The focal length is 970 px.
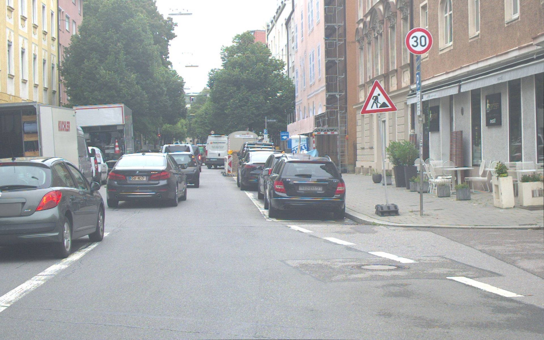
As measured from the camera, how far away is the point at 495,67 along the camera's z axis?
92.4 ft

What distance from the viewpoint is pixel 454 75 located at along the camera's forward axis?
32965 millimetres

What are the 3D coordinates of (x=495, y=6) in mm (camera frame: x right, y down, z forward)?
(6564, -4654, 28324)

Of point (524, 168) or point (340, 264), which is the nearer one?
point (340, 264)

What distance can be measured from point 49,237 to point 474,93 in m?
20.3

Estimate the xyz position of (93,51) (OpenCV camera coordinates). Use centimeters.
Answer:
(-1221, -789, 6692)

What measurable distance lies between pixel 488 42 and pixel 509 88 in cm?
243

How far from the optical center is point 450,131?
34.3 m

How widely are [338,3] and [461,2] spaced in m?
30.0

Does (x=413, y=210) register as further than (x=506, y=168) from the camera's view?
No

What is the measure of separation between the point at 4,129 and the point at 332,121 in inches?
1553

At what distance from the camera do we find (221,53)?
78.6m

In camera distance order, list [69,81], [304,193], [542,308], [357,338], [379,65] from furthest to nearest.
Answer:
[69,81], [379,65], [304,193], [542,308], [357,338]

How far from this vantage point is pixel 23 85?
55829 millimetres

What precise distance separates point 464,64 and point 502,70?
4444 mm

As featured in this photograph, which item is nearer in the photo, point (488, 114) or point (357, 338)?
point (357, 338)

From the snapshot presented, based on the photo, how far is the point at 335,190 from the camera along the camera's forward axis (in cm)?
2158

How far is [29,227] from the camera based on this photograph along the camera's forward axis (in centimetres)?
1331

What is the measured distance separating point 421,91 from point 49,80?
33441 millimetres

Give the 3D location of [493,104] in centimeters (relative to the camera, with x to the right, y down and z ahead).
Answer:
(664, -181, 2878)

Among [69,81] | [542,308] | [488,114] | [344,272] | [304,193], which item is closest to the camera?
[542,308]

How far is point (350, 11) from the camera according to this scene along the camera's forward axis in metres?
60.3

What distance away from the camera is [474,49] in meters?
30.9
